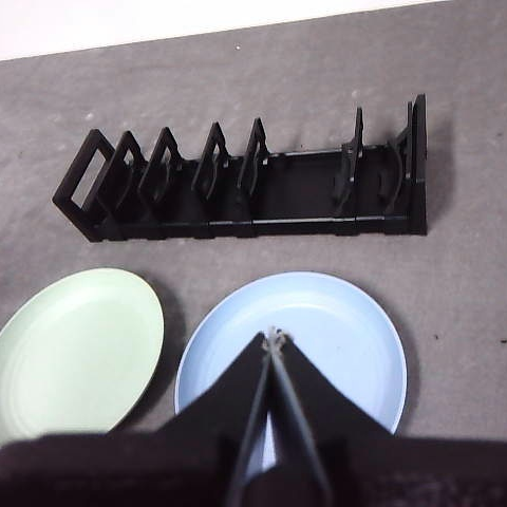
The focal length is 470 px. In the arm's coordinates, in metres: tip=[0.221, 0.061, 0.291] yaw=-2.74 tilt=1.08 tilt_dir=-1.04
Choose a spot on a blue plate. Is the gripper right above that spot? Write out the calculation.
Blue plate: at (343, 332)
Going straight down, the gripper lands: below the image
Gap right in the image ≈ 0.001 m
Gap up in the image ≈ 0.157 m
Image right, in the arm's axes = (cos(yaw), sin(yaw)) = (cos(-2.74), sin(-2.74)) = (-0.920, -0.391)
Image up, in the arm's axes = (-sin(yaw), cos(yaw)) = (0.391, -0.920)
Move = gap right × image right + gap up × image up = 0.001 × (-0.920, -0.391) + 0.157 × (0.391, -0.920) = (0.060, -0.145) m
Target = tip + move = (0.221, 0.061) + (0.060, -0.145) = (0.281, -0.084) m
Length of the move = √(0.060² + (-0.145)²) = 0.157 m
Lined up (within 0.02 m)? 0.157 ≥ 0.02, so no
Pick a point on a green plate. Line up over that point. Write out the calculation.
Green plate: at (71, 361)
Going straight down, the gripper lands: below the image
Gap right in the image ≈ -0.285 m
Gap up in the image ≈ 0.163 m
Image right, in the arm's axes = (cos(yaw), sin(yaw)) = (cos(-2.74), sin(-2.74)) = (-0.920, -0.391)
Image up, in the arm's axes = (-sin(yaw), cos(yaw)) = (0.391, -0.920)
Move = gap right × image right + gap up × image up = -0.285 × (-0.920, -0.391) + 0.163 × (0.391, -0.920) = (0.326, -0.039) m
Target = tip + move = (0.221, 0.061) + (0.326, -0.039) = (0.547, 0.022) m
Length of the move = √(0.326² + (-0.039)²) = 0.328 m
Already lined up (within 0.02 m)? 0.328 ≥ 0.02, so no
